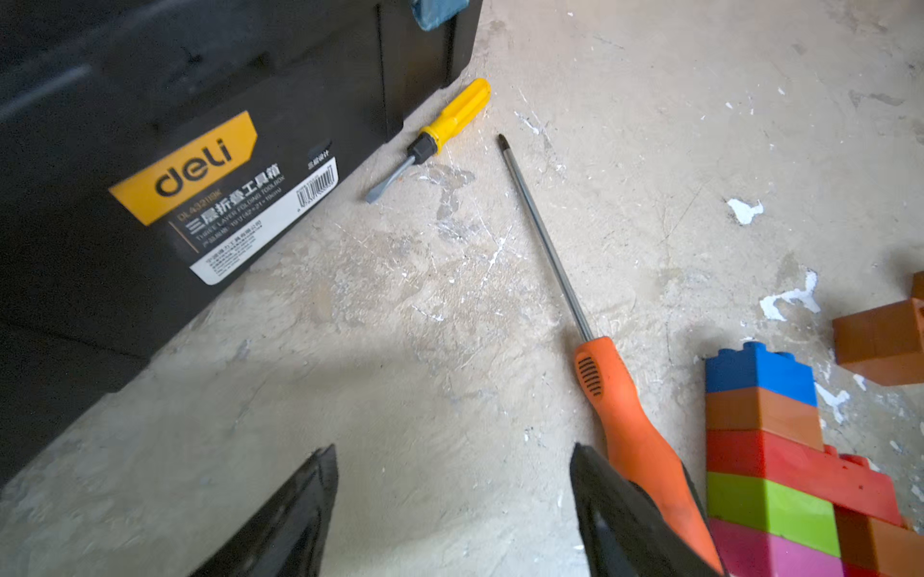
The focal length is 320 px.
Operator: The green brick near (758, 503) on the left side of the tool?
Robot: No.
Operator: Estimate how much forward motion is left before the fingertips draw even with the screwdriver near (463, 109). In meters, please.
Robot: About 0.189 m.
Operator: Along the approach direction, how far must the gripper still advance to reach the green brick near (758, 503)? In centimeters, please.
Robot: About 2.2 cm.
